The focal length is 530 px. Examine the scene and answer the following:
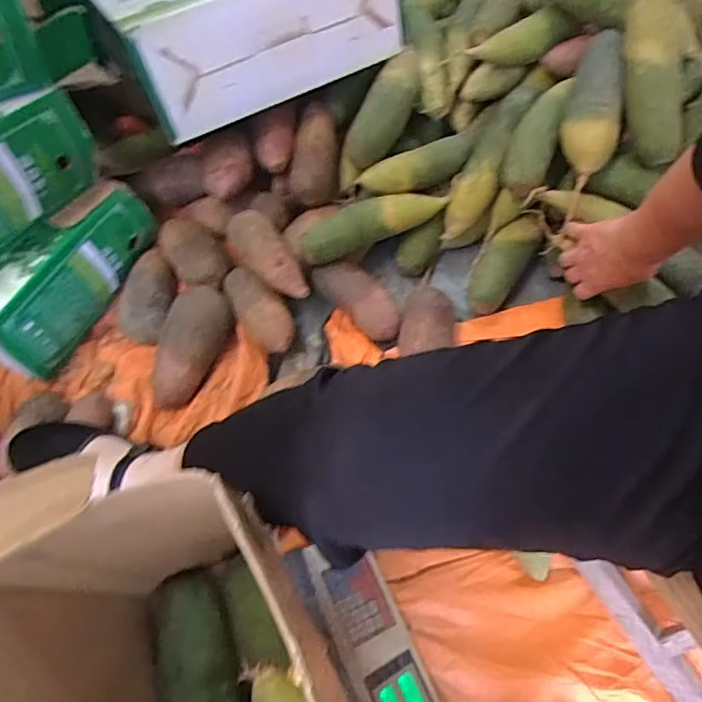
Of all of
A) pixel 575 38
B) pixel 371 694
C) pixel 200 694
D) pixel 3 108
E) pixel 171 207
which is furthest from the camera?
pixel 171 207

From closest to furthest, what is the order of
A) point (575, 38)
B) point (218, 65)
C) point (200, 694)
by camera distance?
point (200, 694) < point (218, 65) < point (575, 38)

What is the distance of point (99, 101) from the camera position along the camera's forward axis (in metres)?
0.85

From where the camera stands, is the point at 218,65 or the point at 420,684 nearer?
the point at 420,684

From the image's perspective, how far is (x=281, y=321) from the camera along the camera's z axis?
695 mm

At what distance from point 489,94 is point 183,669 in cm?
79.3

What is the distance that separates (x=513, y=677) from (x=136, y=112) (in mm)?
964

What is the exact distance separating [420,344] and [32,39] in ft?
1.80

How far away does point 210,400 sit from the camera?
0.70 m

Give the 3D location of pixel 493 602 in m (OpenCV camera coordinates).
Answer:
(0.161, 0.284, 0.600)

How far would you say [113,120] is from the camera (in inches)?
35.21

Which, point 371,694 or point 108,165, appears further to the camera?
point 108,165

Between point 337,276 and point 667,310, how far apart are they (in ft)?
1.40

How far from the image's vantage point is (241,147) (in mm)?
717

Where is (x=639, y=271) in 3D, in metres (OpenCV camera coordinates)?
(0.305, -0.084, 0.562)

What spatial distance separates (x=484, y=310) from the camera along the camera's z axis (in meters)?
0.74

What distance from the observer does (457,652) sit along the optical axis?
575mm

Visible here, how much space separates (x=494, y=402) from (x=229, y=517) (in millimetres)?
156

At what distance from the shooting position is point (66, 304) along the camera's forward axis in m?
0.69

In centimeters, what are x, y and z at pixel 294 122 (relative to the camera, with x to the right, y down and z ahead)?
(-7.9, -31.8, 74.1)

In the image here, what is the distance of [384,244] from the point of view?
2.507 feet

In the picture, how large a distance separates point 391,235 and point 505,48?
0.29 m

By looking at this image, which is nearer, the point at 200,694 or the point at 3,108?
the point at 200,694
